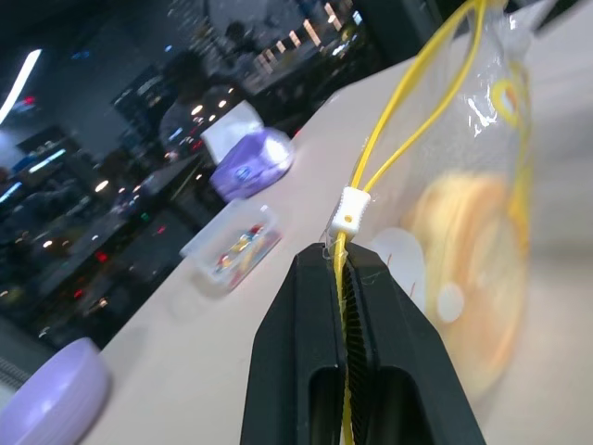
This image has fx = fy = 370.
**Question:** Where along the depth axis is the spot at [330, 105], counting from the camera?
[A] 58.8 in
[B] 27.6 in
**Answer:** [B] 27.6 in

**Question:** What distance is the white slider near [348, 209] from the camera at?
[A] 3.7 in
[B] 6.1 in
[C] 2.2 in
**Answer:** [A] 3.7 in

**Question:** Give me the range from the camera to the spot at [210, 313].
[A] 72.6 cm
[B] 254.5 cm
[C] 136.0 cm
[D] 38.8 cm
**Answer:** [D] 38.8 cm

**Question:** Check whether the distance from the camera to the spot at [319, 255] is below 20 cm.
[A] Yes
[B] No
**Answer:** [A] Yes

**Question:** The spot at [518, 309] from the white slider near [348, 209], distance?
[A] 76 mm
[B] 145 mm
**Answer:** [B] 145 mm

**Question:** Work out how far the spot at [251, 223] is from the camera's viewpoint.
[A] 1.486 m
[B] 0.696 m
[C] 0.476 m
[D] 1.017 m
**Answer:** [C] 0.476 m

